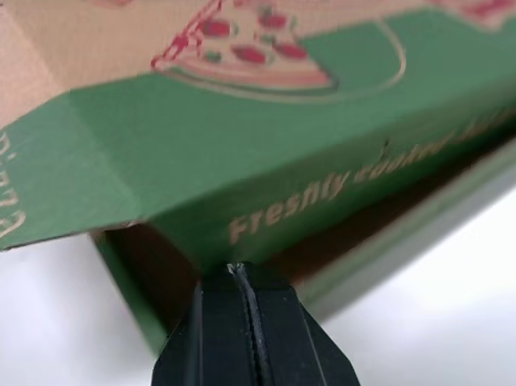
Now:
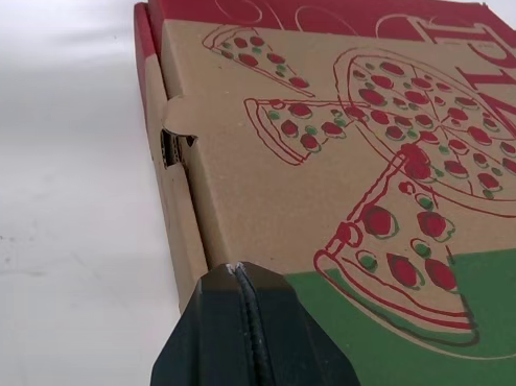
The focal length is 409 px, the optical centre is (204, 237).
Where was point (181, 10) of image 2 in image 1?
out of view
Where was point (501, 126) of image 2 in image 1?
out of view
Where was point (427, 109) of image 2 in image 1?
out of view
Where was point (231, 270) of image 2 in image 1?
on the gripper
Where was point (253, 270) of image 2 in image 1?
on the gripper
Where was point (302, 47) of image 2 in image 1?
out of view
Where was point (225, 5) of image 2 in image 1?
out of view
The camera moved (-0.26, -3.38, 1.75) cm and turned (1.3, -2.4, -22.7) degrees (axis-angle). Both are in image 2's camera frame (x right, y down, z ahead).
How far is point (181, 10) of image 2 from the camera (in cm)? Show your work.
Match in image 1: out of view, so can't triangulate
Depth by eye ≈ 16.8 cm
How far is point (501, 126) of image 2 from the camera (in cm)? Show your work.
Match in image 1: out of view, so can't triangulate
Depth by eye ≈ 17.4 cm
